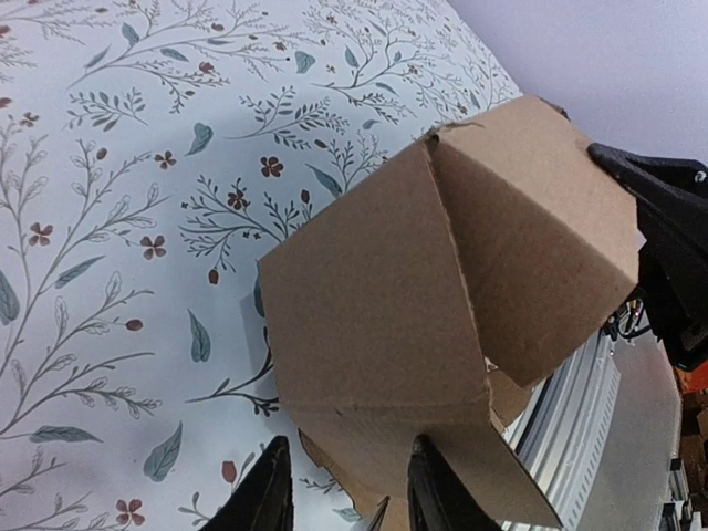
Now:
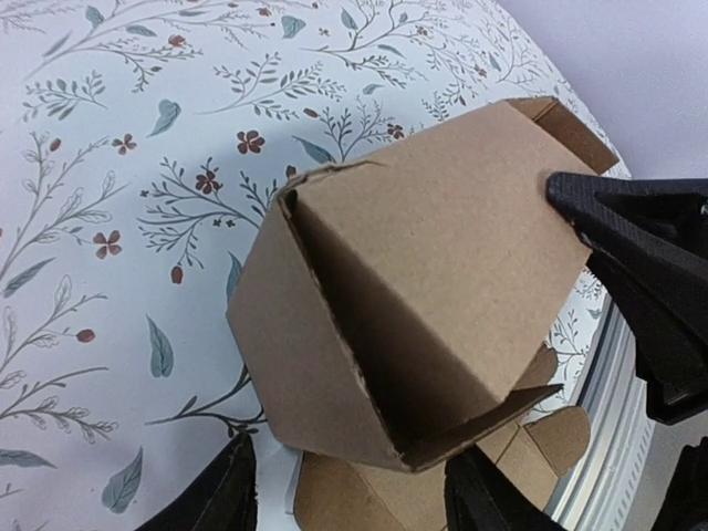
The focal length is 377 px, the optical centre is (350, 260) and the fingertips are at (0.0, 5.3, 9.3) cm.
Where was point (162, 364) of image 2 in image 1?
[200, 351]
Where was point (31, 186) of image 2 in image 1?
[80, 189]
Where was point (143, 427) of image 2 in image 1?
[183, 404]
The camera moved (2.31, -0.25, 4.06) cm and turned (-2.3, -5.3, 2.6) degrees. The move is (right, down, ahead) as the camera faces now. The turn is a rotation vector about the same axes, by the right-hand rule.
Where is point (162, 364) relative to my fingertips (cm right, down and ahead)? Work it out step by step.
Match in image 1: (200, 351)
Lens distortion: too large to triangulate
Estimated depth ≈ 14.1 cm
Right of the camera ≈ -7.9 cm
Down from the camera ≈ 4.4 cm
Offset = (right, down, depth) - fingertips = (-7.9, 4.4, 14.1) - (0.0, 5.3, 9.3) = (-7.9, -0.9, 4.8) cm
Is that point where the fingertips would close? no
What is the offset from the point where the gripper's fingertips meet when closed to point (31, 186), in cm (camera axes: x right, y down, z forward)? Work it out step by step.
Match in image 1: (80, 189)
Lens distortion: too large to triangulate
Estimated depth ≈ 13.4 cm
Right of the camera ≈ -15.3 cm
Down from the camera ≈ -3.5 cm
Offset = (right, down, depth) - fingertips = (-15.3, -3.5, 13.4) - (0.0, 5.3, 9.3) = (-15.3, -8.8, 4.1) cm
Is that point where the fingertips would close? no
